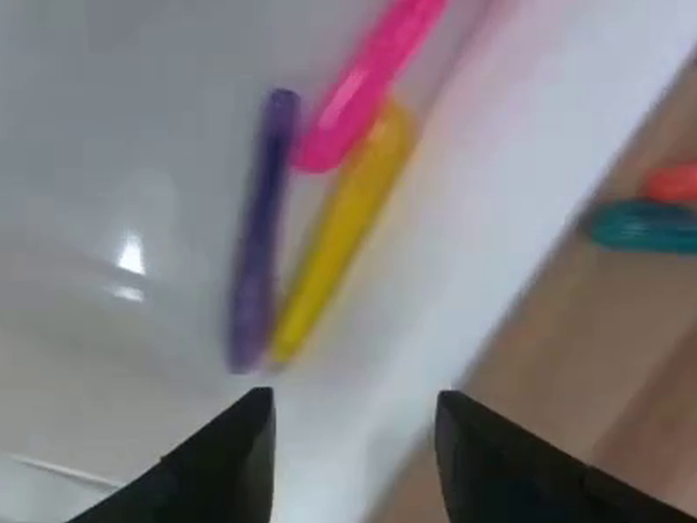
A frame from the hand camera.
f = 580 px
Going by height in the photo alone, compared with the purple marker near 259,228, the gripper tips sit lower.
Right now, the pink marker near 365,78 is 102 mm from the gripper tips.
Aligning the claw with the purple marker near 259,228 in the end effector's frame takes 28 mm to the left and 21 mm up.
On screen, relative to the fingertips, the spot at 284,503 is lower.
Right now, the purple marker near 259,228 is 90 mm from the gripper tips.
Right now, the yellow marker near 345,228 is 85 mm from the gripper tips.
